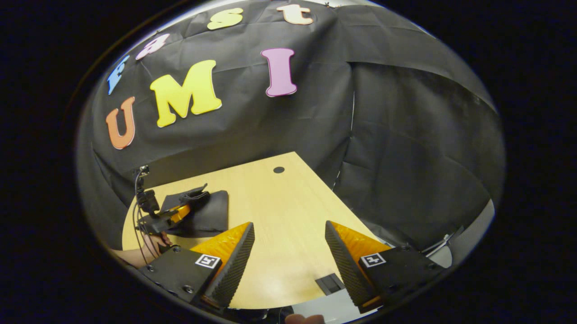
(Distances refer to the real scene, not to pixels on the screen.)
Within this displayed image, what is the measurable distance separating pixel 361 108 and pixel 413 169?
0.512 m

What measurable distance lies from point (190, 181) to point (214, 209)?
33.8 centimetres

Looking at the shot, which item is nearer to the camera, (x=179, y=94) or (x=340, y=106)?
(x=179, y=94)

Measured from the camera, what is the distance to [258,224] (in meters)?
0.423

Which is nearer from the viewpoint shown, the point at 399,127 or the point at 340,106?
the point at 399,127

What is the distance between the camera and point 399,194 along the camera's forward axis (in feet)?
2.333

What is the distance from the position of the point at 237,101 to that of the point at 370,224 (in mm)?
1325

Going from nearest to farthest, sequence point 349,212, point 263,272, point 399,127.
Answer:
point 263,272 < point 349,212 < point 399,127

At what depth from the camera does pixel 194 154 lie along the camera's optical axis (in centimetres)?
62.4

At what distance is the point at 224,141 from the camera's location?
65.7 cm

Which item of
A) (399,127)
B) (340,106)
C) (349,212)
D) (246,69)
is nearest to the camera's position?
(349,212)

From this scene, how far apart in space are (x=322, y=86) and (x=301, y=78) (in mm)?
135

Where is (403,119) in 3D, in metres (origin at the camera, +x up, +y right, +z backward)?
(0.277, 0.594, -0.537)

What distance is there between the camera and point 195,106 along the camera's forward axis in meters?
0.508

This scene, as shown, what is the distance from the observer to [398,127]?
1.924 feet

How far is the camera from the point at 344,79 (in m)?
0.663

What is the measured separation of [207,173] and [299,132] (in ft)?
1.941

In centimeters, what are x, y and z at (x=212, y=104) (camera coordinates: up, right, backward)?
(31.9, -34.8, -53.5)

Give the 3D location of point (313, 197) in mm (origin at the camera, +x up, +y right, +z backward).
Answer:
(-129, 89, -507)

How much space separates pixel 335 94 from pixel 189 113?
78.6 centimetres

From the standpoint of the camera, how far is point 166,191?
580 mm

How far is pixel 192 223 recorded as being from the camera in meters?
0.398

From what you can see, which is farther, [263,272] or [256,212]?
[256,212]
